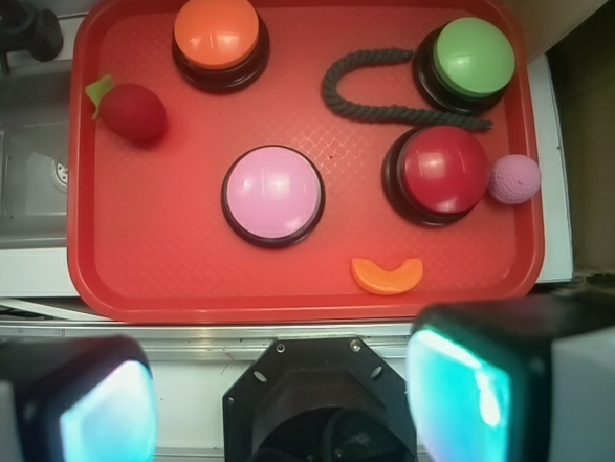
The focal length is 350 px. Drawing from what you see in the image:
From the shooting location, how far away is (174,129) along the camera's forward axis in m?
0.30

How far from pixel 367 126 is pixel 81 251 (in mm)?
274

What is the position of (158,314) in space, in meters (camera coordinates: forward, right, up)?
(0.283, -0.125, -0.071)

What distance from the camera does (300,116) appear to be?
31.2 centimetres

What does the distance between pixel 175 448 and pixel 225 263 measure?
16.7cm

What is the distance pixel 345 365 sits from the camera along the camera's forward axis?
10.66 inches

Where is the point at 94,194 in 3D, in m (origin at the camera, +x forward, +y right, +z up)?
(0.295, -0.190, 0.033)

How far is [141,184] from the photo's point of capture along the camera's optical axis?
0.30m

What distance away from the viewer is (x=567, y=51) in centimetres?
33.3

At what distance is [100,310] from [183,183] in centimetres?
13.0

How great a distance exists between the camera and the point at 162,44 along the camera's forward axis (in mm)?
310

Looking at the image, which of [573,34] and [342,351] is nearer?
[342,351]

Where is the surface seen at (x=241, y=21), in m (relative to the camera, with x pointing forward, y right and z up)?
(0.281, -0.054, 0.175)

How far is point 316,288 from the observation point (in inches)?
11.82

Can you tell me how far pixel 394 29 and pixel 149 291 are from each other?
0.33 metres

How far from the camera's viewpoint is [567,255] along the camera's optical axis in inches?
12.66

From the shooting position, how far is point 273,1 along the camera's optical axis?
12.45 inches

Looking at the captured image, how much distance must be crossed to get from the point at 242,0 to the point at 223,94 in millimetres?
80

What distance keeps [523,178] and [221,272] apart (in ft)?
0.86

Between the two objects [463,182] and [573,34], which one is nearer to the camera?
[463,182]

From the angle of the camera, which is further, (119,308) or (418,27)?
(418,27)
